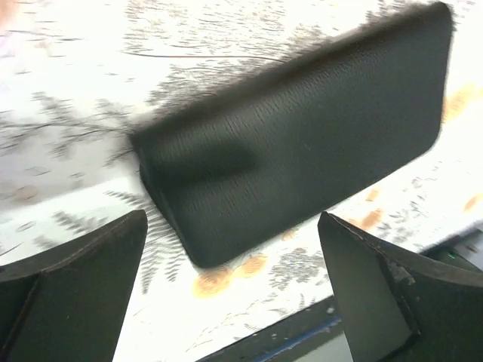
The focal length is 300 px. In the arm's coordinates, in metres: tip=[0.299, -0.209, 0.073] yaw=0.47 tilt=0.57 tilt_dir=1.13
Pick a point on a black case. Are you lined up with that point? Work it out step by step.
Black case: pixel (260, 156)
Spot straight below the gripper: (211, 191)
Gap right in the picture ≈ 0.032 m
Gap up in the picture ≈ 0.016 m
Picture right, in the arm's axes = (cos(yaw), sin(yaw)) = (cos(0.47), sin(0.47)) = (0.892, 0.453)
Picture up, in the arm's axes = (-sin(yaw), cos(yaw)) = (-0.453, 0.892)
Move = gap right * picture right + gap up * picture up = 0.032 * (0.892, 0.453) + 0.016 * (-0.453, 0.892) = (0.021, 0.029) m
Goal = tip + move = (0.299, -0.209) + (0.021, 0.029) = (0.320, -0.180) m
Distance to move = sqrt(0.021^2 + 0.029^2) = 0.036 m
Lined up (within 0.02 m)? 0.036 >= 0.02, so no
